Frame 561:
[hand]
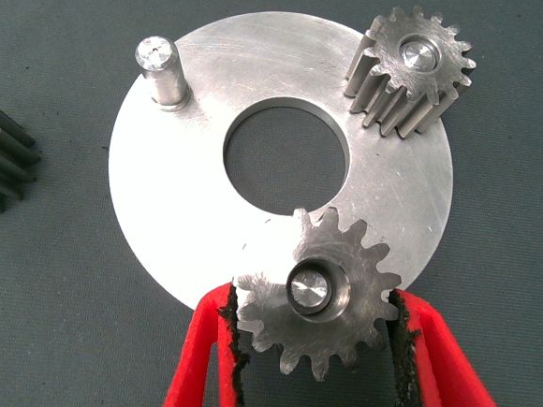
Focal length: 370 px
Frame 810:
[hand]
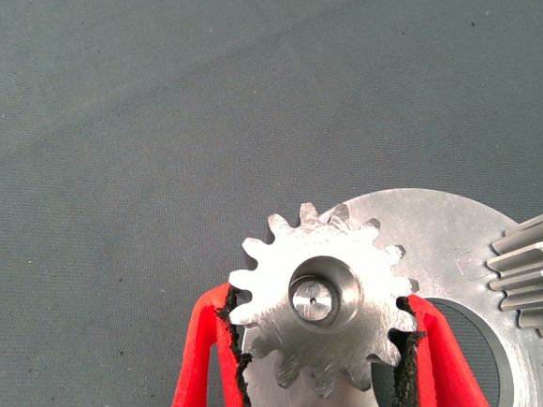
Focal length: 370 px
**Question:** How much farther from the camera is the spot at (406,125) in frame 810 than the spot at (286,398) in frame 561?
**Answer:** 3.3 centimetres

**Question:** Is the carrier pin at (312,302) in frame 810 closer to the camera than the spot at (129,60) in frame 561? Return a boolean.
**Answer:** true

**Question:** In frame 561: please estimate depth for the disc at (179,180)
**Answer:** 13.7 centimetres

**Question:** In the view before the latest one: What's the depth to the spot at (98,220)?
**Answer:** 13.8 centimetres

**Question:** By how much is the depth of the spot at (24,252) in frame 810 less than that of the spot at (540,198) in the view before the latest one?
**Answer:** 2.8 centimetres

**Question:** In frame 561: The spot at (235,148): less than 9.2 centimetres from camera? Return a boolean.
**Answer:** false

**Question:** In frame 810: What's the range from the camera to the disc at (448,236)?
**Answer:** 13.4 centimetres

